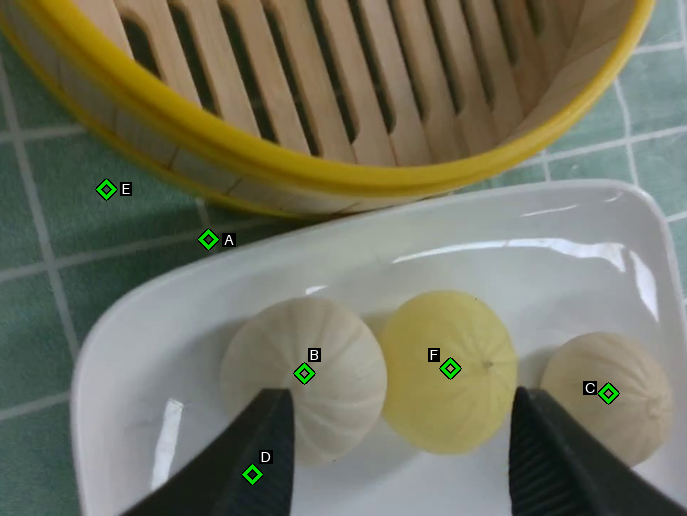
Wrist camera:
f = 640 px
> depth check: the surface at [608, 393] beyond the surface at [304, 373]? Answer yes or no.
Yes.
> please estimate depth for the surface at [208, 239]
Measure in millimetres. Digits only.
222
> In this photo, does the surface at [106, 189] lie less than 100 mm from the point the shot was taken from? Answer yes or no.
No.
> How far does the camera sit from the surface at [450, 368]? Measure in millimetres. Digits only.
200
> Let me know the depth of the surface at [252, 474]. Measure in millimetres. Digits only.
89
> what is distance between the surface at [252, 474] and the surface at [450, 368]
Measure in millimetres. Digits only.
120
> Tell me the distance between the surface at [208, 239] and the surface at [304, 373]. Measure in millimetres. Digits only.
66
